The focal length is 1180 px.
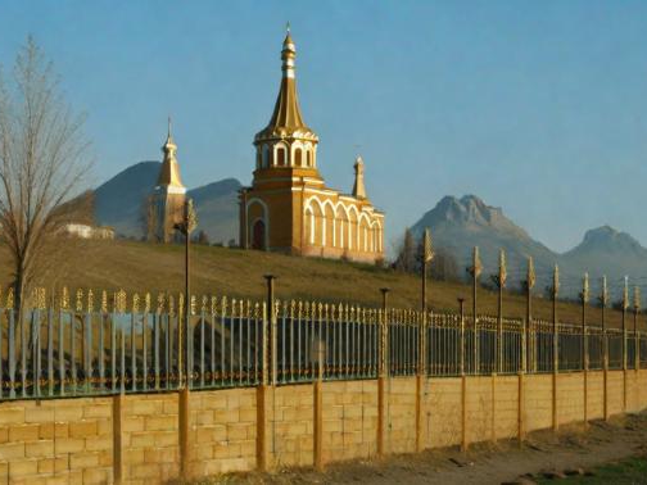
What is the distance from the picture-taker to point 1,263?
1677 inches

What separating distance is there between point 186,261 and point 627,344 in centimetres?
2414

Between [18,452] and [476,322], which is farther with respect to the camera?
[476,322]

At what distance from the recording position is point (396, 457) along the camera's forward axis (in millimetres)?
18215

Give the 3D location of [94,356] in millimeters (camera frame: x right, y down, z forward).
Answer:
(-2616, 1297, 13495)

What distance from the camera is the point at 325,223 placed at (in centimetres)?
7695

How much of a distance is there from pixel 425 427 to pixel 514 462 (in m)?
2.03

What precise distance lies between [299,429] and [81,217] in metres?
13.1

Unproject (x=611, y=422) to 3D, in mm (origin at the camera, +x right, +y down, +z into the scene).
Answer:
(7285, 4560, 29605)

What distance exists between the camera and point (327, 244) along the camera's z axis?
76635 mm

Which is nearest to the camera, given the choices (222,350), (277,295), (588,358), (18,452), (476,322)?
(18,452)

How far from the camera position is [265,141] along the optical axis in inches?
2971

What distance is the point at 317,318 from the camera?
17146 millimetres

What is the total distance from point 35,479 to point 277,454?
14.1ft

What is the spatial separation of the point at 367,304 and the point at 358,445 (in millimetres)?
36039

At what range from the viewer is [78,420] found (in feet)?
40.7

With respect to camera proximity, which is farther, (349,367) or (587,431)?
(587,431)

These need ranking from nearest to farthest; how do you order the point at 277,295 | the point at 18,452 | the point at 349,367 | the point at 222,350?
the point at 18,452, the point at 222,350, the point at 349,367, the point at 277,295

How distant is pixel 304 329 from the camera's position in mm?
16790

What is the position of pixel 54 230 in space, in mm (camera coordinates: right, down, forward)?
(-5801, -263, 25516)

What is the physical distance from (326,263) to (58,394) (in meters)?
56.9

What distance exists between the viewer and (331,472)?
16.3 meters
